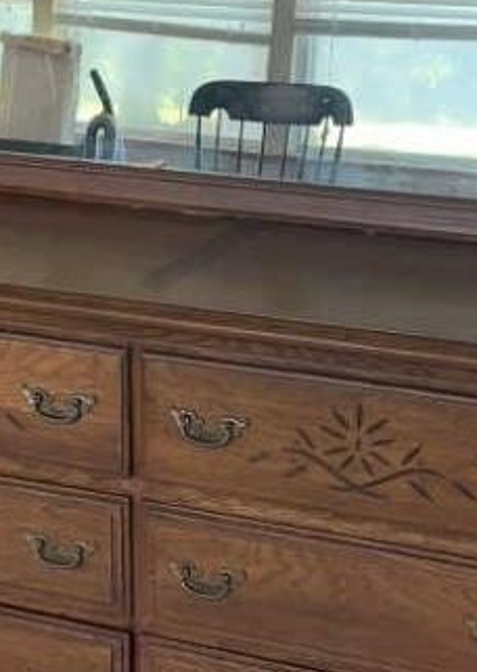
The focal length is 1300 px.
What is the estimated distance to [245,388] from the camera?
1617 mm

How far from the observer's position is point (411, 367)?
1515mm

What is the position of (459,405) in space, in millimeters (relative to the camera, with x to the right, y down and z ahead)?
(258, 79, 1529)

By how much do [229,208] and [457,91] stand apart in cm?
39

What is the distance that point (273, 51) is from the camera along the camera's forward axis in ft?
6.36

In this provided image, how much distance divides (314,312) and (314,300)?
0.05 metres

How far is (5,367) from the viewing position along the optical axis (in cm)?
173

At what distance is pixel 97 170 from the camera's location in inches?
80.9

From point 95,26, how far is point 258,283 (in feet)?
1.97

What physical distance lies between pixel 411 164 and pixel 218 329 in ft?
1.65

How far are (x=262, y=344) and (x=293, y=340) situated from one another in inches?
1.9

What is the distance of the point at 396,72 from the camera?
1.88 metres

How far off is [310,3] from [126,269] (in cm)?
50

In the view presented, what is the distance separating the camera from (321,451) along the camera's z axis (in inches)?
63.4

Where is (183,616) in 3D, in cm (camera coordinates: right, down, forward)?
(-7, 37, 177)

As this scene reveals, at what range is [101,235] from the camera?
1904mm

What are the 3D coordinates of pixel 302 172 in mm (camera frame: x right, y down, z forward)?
(97, -247, 1954)

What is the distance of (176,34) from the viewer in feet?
6.51
